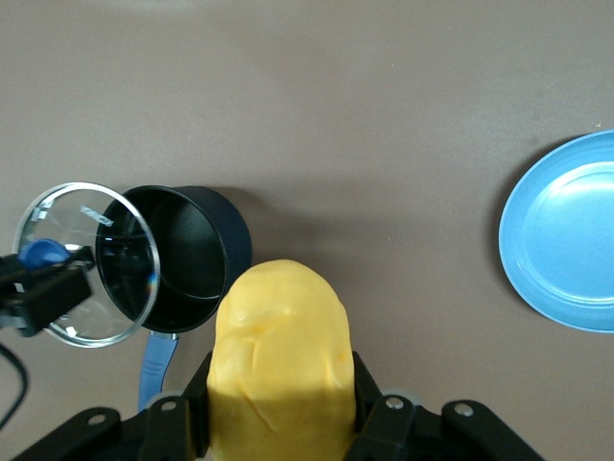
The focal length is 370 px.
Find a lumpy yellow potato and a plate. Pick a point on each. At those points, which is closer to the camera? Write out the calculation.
Lumpy yellow potato: pixel (280, 381), depth: about 11.8 cm
Plate: pixel (557, 218), depth: about 37.0 cm
Compare the depths: 11.8 < 37.0
Closer: lumpy yellow potato
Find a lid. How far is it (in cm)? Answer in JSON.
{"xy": [118, 237], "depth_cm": 44.4}
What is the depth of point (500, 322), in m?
0.409
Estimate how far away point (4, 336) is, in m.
0.610
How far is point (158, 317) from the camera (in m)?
0.448
